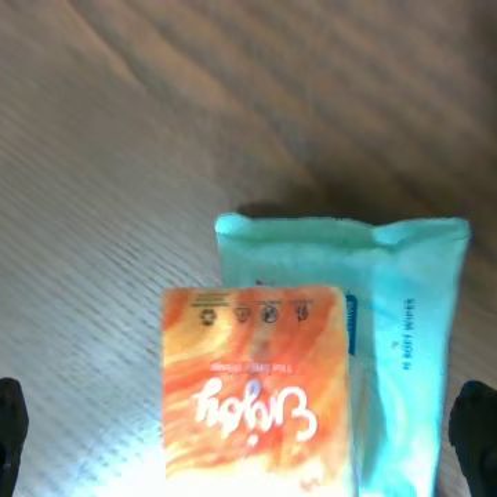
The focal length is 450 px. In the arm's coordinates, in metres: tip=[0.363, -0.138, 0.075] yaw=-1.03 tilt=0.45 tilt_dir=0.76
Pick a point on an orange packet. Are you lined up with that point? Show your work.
Orange packet: pixel (257, 428)
Where the gripper would land: (239, 376)
Offset right in the image ≈ 0.004 m
Offset up in the image ≈ -0.012 m
Image right, in the arm's axes = (cos(yaw), sin(yaw)) = (cos(-1.03), sin(-1.03)) = (0.515, -0.857)
Image up, in the arm's axes = (-sin(yaw), cos(yaw)) = (0.857, 0.515)
Move = offset right · image right + offset up · image up = 0.004 · (0.515, -0.857) + (-0.012) · (0.857, 0.515) = (-0.008, -0.010) m
Target = tip + move = (0.363, -0.138) + (-0.008, -0.010) = (0.355, -0.148) m
Distance to move = √((-0.008)² + (-0.010)²) = 0.013 m
Lined up (within 0.02 m)? 0.013 < 0.02, so yes
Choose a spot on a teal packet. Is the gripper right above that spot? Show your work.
Teal packet: pixel (392, 262)
Where the gripper would land: (239, 376)
Offset right in the image ≈ 0.044 m
Offset up in the image ≈ 0.029 m
Image right, in the arm's axes = (cos(yaw), sin(yaw)) = (cos(-1.03), sin(-1.03)) = (0.515, -0.857)
Image up, in the arm's axes = (-sin(yaw), cos(yaw)) = (0.857, 0.515)
Move = offset right · image right + offset up · image up = 0.044 · (0.515, -0.857) + 0.029 · (0.857, 0.515) = (0.048, -0.023) m
Target = tip + move = (0.363, -0.138) + (0.048, -0.023) = (0.411, -0.161) m
Distance to move = √(0.048² + (-0.023)²) = 0.053 m
Lined up (within 0.02 m)? 0.053 ≥ 0.02, so no
